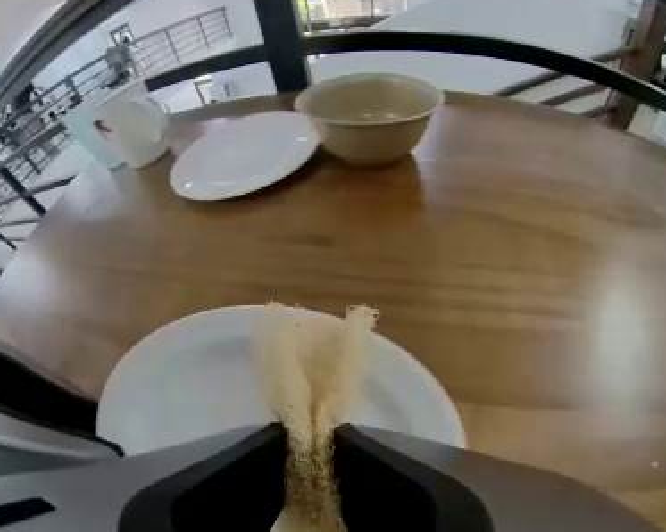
The point at (270,172) or the sponge at (308,359): which one is nearer the camera? The sponge at (308,359)
Find the real distance, not the image one, between the plate at (181,384) and the sponge at (308,359). [cm] 7.5 cm
Work out how far the plate at (181,384) is from the camera's viewpoint. [cm] 12.1 cm
Depth reading at the point at (381,113) (cm)? 23.9 cm
Tell me: the point at (150,161) or the point at (456,188), which is nearer the camera? The point at (456,188)
How far into the scene is the point at (138,316), counting from the camera (cm)? 16.0 cm
